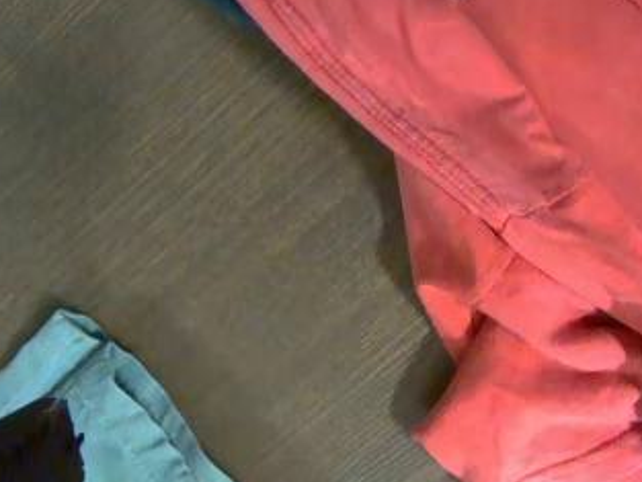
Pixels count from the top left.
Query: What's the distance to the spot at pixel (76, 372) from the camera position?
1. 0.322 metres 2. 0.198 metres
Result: 1.
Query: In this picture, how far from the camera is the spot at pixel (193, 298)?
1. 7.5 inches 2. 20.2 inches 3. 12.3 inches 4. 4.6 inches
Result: 3.
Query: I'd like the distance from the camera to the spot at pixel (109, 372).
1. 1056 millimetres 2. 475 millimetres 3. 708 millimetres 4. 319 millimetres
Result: 4.
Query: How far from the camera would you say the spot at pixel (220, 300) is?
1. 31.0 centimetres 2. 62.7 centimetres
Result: 1.
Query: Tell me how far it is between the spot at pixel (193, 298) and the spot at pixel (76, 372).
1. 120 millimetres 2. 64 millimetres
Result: 2.
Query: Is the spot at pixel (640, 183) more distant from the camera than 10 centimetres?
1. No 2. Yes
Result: 2.
